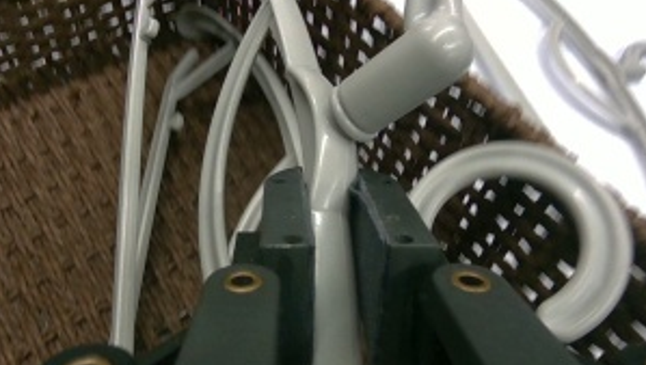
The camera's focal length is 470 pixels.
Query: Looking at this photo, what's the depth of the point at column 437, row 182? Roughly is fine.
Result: Roughly 12 centimetres
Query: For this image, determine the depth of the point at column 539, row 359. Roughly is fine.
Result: Roughly 6 centimetres
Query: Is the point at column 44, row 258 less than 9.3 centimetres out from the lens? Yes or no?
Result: No
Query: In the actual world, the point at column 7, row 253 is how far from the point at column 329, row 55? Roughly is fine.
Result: Roughly 18 centimetres
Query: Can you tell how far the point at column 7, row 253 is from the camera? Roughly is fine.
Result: Roughly 21 centimetres
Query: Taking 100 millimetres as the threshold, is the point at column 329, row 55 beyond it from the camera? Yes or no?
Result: Yes
